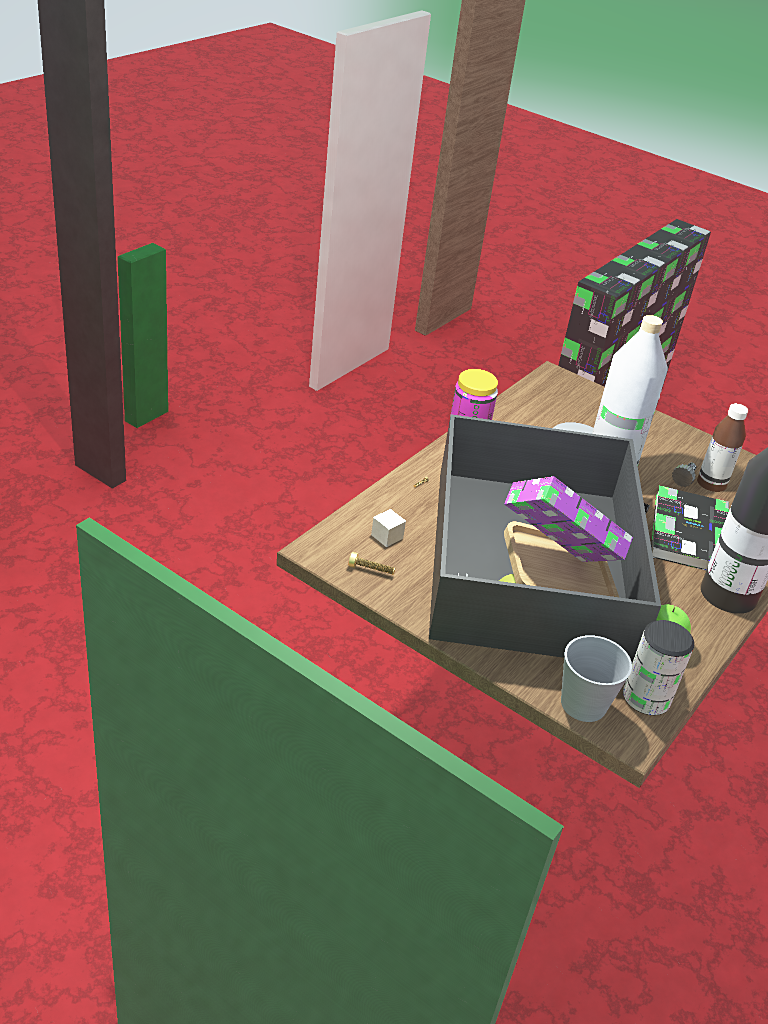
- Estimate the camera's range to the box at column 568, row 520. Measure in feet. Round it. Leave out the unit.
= 5
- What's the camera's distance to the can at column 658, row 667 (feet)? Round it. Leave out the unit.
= 5
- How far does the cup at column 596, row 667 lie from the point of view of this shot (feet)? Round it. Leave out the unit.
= 5
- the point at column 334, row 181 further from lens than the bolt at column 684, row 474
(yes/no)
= Yes
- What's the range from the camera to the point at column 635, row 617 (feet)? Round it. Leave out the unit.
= 5
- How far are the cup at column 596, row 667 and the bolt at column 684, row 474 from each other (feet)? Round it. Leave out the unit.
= 2
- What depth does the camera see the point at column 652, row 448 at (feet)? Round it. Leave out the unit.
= 7
